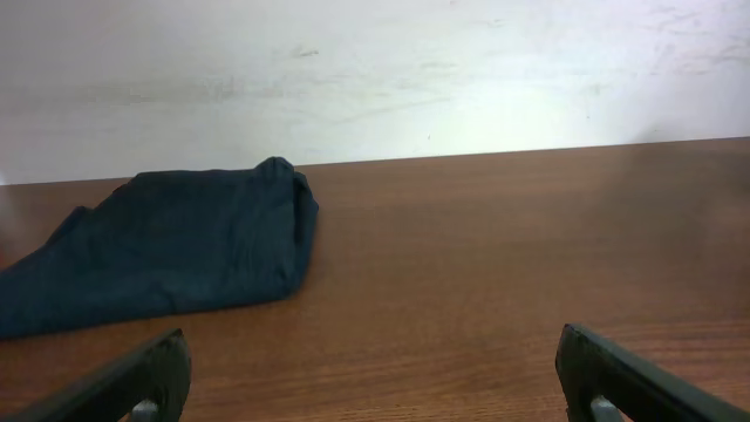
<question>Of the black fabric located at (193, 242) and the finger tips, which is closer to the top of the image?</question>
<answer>The black fabric located at (193, 242).</answer>
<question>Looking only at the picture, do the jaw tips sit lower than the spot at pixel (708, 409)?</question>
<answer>No.</answer>
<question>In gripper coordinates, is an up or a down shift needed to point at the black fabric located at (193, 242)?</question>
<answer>Down.</answer>
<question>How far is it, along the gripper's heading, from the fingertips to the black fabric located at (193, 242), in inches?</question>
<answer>Roughly 10 in.</answer>
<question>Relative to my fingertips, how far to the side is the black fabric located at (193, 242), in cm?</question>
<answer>Left 18 cm.</answer>
